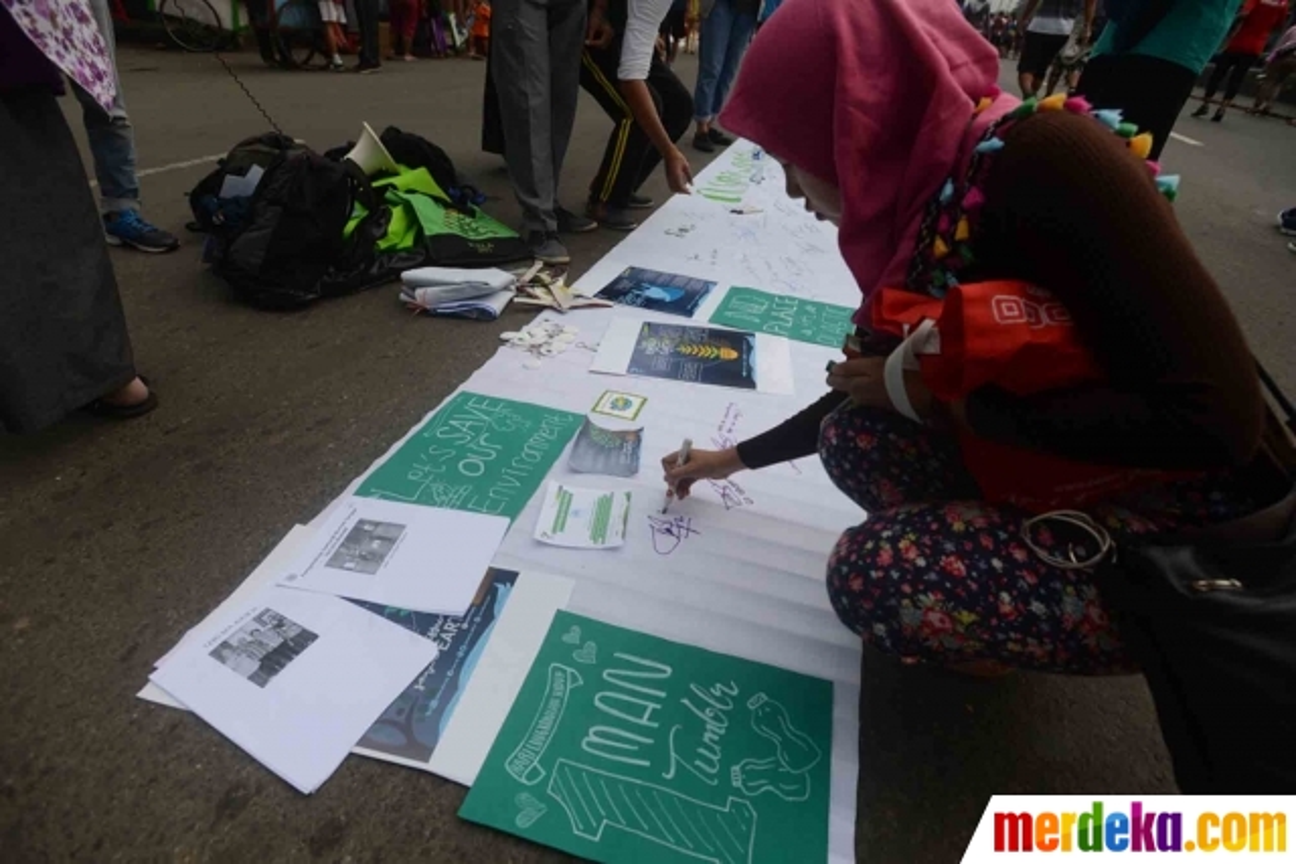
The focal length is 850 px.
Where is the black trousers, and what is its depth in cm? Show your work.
Pixel: (626, 132)
Opposite edges: (620, 39), (624, 205)
Span in the image = √((624 - 620)² + (205 - 39)²) = 166 px
Physical span ≈ 59.8 cm
Depth = focal length × physical span / span in the image = 850 × 59.8 / 166 = 306.2 cm
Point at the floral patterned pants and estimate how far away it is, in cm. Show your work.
Pixel: (975, 553)
Opposite edges: (849, 529), (1250, 508)
Span in the image = √((1250 - 849)² + (529 - 508)²) = 402 px
Physical span ≈ 52.0 cm
Depth = focal length × physical span / span in the image = 850 × 52.0 / 402 = 110.0 cm
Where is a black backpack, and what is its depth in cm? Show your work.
Pixel: (300, 231)
Opposite edges: (235, 292), (361, 173)
Span in the image = √((361 - 235)² + (292 - 173)²) = 173 px
Physical span ≈ 44.8 cm
Depth = focal length × physical span / span in the image = 850 × 44.8 / 173 = 220.1 cm
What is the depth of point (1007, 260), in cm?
98.6
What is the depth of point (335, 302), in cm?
228.3
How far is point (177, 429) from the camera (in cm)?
167.2
